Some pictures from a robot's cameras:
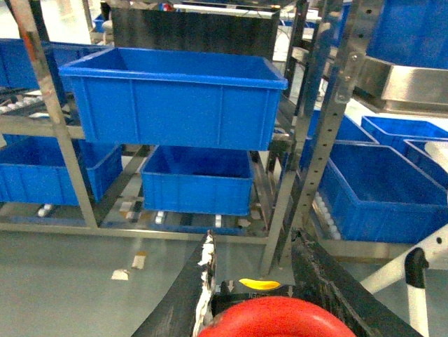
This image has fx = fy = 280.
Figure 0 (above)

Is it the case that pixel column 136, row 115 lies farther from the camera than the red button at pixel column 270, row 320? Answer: yep
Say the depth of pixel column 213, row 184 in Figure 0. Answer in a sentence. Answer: Pixel column 213, row 184 in Figure 0 has a depth from the camera of 1019 millimeters.
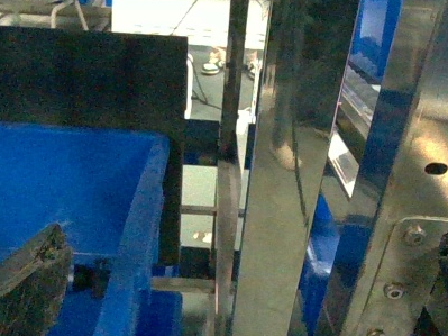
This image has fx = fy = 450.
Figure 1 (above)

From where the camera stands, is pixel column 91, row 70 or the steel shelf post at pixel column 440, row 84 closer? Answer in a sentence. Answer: Between pixel column 91, row 70 and the steel shelf post at pixel column 440, row 84, the one more in the foreground is the steel shelf post at pixel column 440, row 84.
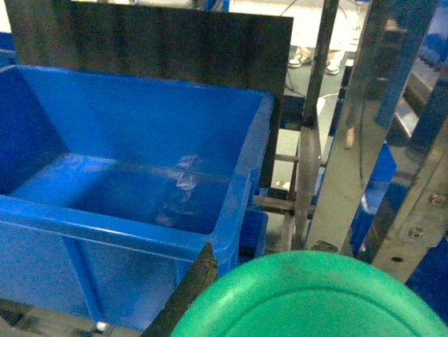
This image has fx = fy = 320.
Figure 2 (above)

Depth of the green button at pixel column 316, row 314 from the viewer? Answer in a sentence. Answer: Measured from the camera, the green button at pixel column 316, row 314 is 88 millimeters away.
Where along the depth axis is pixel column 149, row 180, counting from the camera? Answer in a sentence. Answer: From the viewpoint of this photo, pixel column 149, row 180 is 575 millimeters away.
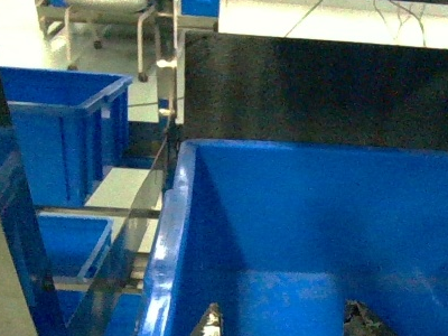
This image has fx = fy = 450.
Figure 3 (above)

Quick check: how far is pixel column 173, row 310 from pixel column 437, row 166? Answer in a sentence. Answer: In the real scene, pixel column 173, row 310 and pixel column 437, row 166 are separated by 349 millimeters, point to point.
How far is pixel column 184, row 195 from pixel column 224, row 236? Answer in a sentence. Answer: The direct distance between pixel column 184, row 195 and pixel column 224, row 236 works out to 155 millimeters.
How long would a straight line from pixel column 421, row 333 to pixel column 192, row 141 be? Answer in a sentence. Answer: A straight line from pixel column 421, row 333 to pixel column 192, row 141 would be 320 millimeters long.
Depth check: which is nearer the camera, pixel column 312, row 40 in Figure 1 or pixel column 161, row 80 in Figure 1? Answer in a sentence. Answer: Between pixel column 161, row 80 in Figure 1 and pixel column 312, row 40 in Figure 1, the nearer to the camera turns out to be pixel column 312, row 40 in Figure 1.
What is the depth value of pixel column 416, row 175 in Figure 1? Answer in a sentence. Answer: The distance between the lens and pixel column 416, row 175 in Figure 1 is 255 millimeters.
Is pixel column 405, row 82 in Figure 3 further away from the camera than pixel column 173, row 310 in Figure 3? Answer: yep
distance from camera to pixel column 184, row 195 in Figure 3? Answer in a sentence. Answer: Relative to the camera, pixel column 184, row 195 in Figure 3 sits at a depth of 375 millimeters.
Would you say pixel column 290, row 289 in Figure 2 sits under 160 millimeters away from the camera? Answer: yep
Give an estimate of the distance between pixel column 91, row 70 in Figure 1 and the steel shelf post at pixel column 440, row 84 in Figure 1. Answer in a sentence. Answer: The 3D distance between pixel column 91, row 70 in Figure 1 and the steel shelf post at pixel column 440, row 84 in Figure 1 comes to 356 millimeters.
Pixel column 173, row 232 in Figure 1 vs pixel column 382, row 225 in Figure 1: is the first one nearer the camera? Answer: nope
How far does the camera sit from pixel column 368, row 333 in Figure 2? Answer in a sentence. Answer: The camera is separated from pixel column 368, row 333 in Figure 2 by 82 millimeters.
